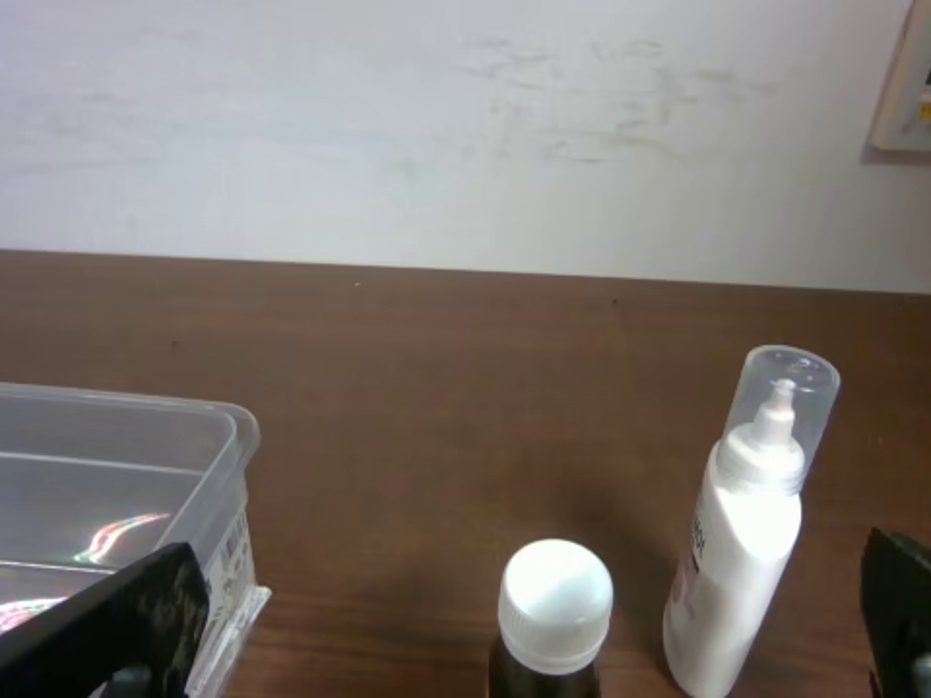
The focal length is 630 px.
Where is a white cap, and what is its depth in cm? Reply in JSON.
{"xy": [557, 594], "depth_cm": 16.1}
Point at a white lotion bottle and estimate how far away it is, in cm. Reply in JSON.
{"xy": [747, 514], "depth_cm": 21.2}
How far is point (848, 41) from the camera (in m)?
0.549
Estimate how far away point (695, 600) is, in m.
0.235
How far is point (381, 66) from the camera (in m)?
0.560
